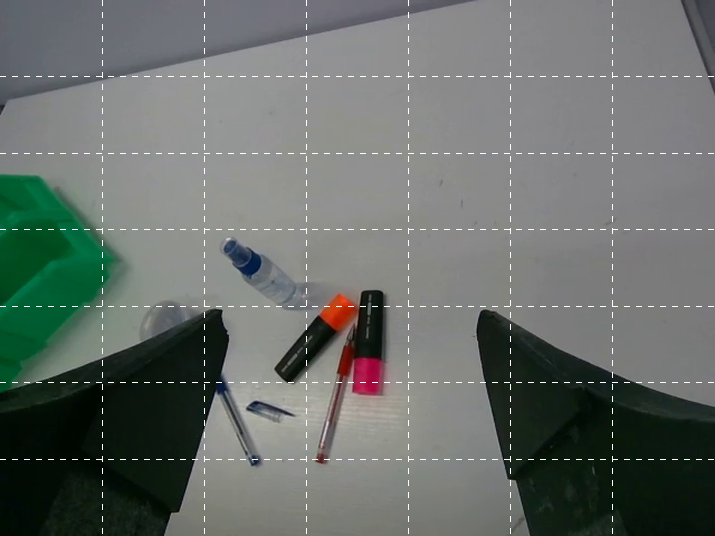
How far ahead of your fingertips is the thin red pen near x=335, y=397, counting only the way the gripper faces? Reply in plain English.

About 9.7 cm along the axis.

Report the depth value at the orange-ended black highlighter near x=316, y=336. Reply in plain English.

Around 44.8 cm.

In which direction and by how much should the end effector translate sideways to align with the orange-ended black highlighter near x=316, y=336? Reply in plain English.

Best guess: 4.7 cm to the left.

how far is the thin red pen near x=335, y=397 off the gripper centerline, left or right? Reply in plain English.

2.7 cm to the left.

